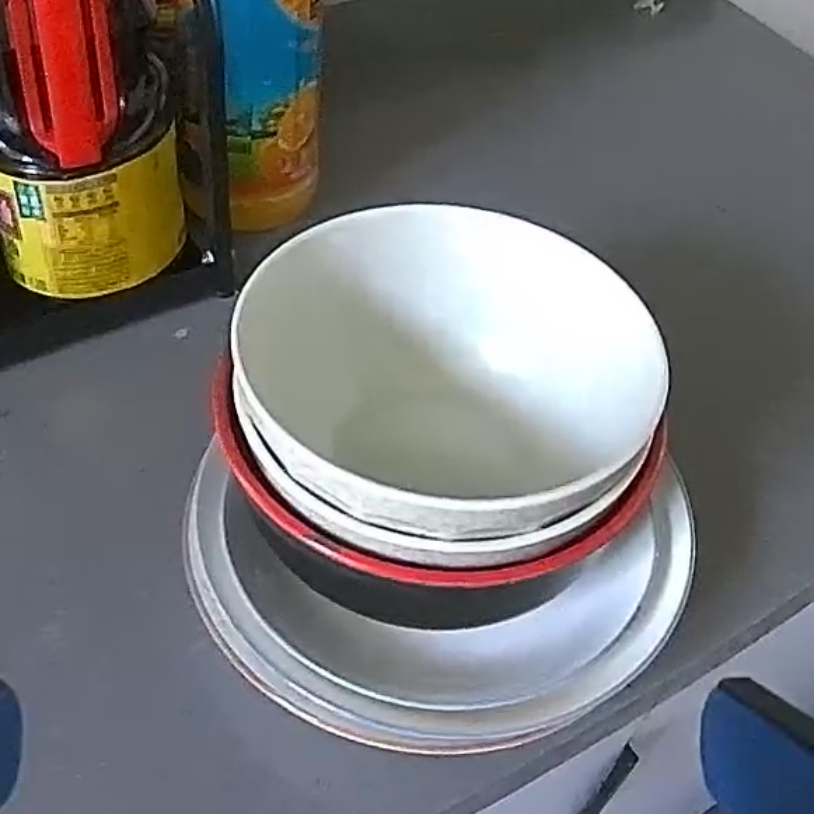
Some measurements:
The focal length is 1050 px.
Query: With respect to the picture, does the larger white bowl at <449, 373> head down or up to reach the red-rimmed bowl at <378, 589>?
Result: down
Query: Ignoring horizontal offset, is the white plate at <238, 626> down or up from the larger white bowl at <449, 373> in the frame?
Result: down
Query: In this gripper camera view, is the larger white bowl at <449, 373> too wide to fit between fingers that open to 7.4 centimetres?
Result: yes
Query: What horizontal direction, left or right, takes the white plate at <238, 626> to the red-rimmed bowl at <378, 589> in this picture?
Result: right
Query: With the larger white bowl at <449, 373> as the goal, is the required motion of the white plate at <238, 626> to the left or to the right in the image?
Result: right
